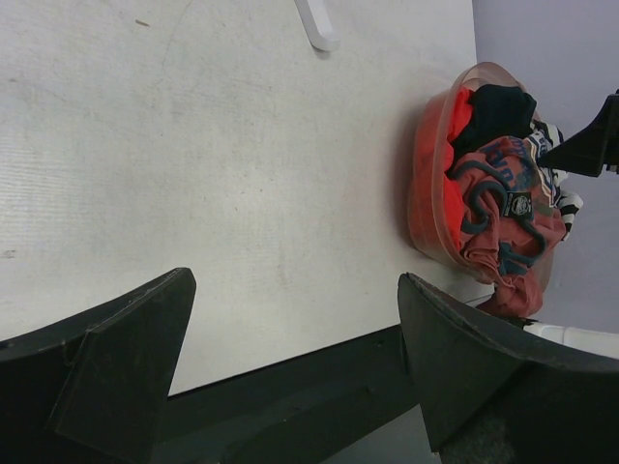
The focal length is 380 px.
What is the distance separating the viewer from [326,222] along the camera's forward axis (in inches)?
19.24

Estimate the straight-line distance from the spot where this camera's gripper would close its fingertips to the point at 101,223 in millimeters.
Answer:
238

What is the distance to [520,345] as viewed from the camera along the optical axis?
0.077 meters

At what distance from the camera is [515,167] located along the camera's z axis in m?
0.540

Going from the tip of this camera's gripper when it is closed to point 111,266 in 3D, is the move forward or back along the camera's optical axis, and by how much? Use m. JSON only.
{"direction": "forward", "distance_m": 0.170}

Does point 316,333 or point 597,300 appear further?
point 597,300

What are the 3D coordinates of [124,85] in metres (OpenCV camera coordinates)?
(-0.162, -0.134, 0.334)

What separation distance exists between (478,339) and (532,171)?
0.557m

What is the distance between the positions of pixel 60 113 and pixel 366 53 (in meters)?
0.424

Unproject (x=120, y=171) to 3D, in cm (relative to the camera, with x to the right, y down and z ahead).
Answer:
(-16.2, -5.6, 32.8)

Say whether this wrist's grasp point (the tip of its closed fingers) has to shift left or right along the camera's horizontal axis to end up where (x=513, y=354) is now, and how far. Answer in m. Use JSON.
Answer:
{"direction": "right", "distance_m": 0.043}

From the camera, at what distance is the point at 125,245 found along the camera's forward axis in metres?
0.328

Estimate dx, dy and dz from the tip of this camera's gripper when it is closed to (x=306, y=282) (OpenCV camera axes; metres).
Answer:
(0.003, 0.039, 0.312)

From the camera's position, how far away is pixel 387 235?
57.1 cm

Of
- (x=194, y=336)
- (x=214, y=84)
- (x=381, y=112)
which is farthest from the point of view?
(x=381, y=112)

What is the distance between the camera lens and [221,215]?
1.285ft

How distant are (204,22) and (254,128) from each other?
0.381ft

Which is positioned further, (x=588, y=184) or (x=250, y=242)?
(x=588, y=184)

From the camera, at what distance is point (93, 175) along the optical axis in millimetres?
314

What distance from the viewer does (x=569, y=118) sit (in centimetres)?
74.3

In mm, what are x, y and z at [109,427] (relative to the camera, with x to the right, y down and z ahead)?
(-47, 45, 89)

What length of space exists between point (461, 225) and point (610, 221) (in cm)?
40.9

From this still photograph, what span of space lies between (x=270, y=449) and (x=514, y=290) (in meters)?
0.414

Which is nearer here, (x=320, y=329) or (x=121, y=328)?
(x=121, y=328)

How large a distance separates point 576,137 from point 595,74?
1.109ft

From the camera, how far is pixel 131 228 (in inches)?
13.06

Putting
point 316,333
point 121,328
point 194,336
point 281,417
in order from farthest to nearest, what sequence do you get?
point 316,333 > point 281,417 > point 194,336 > point 121,328
